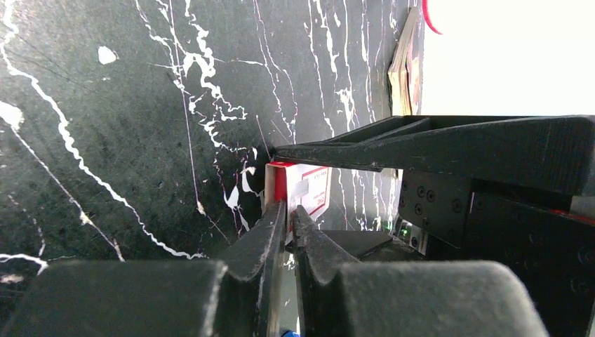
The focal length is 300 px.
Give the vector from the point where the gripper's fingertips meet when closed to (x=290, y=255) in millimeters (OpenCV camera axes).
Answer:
(2, 37, 46)

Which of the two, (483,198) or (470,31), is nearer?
(483,198)

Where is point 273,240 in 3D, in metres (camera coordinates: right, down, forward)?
(-0.006, 0.023, 0.100)

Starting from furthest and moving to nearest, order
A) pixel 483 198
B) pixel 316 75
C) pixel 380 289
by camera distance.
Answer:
pixel 316 75, pixel 483 198, pixel 380 289

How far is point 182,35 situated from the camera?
101 millimetres

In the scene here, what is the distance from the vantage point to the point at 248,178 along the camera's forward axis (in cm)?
14.3

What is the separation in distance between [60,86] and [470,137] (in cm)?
12.4

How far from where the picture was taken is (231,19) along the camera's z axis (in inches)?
4.70

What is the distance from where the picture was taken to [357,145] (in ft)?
0.44

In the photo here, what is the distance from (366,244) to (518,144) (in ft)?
0.28

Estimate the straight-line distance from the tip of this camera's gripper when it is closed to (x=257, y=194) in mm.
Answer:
16

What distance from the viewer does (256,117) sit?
142 mm

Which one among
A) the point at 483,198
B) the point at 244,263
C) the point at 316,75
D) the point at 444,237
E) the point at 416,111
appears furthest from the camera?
the point at 416,111

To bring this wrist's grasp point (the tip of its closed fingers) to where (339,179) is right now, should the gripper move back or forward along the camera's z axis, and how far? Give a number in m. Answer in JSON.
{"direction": "forward", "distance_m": 0.104}

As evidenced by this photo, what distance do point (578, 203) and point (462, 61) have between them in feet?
1.93

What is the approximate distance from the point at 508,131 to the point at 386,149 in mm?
42

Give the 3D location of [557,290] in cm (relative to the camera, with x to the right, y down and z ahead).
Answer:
(8.9, 4.0, 10.0)

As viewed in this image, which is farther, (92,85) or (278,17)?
(278,17)

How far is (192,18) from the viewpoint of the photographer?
0.339 feet

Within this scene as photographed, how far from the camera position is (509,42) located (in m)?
0.53

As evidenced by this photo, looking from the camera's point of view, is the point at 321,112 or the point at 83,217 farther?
the point at 321,112

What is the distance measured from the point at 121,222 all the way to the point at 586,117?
0.448 ft

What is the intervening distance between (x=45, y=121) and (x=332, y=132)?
18.1 centimetres

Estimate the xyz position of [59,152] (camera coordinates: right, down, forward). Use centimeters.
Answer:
(-5.7, -0.5, 7.4)

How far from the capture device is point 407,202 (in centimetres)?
17.3

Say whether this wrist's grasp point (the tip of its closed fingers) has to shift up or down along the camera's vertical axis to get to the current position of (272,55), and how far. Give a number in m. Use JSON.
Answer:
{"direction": "up", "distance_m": 0.074}

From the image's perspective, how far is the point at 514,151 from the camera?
0.10 metres
